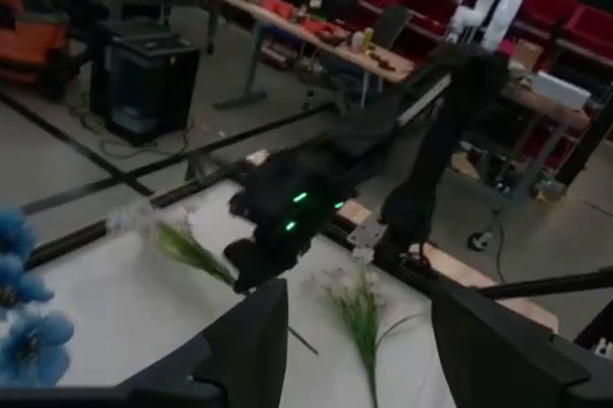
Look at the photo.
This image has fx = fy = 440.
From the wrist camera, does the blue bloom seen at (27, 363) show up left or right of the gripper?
left
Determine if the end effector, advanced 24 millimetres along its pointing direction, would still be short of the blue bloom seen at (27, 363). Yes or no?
Yes
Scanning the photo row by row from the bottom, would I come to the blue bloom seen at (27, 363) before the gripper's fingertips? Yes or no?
Yes
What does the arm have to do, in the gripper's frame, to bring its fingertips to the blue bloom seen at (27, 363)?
Left: 124 millimetres, down: 51 millimetres, forward: 40 millimetres
